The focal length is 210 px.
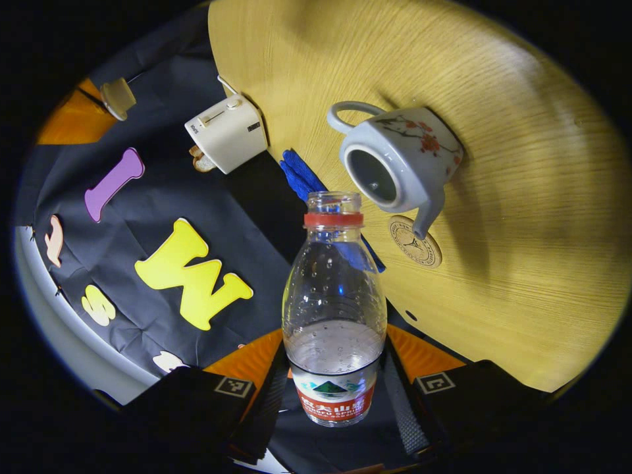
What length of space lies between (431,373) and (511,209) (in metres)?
0.138

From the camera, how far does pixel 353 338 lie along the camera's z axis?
8.6 centimetres

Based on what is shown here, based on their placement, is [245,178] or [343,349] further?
[245,178]

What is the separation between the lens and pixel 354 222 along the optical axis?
3.65 inches

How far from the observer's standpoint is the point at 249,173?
558 millimetres

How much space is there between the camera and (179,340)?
23.88 inches

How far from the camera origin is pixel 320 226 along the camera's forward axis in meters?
0.093

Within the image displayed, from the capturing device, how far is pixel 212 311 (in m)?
0.594

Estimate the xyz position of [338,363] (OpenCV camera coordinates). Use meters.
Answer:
(0.009, 0.070, 0.084)

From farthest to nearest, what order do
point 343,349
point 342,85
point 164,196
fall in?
point 164,196 → point 342,85 → point 343,349

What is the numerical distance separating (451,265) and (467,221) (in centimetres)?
9.3

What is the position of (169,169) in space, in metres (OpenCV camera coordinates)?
(-0.476, -0.243, 0.513)

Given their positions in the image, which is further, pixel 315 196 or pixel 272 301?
pixel 272 301

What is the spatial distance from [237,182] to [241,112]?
0.856 feet

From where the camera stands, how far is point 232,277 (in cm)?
58.3

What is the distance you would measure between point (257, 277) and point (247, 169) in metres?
0.359

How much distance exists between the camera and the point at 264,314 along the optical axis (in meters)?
0.617
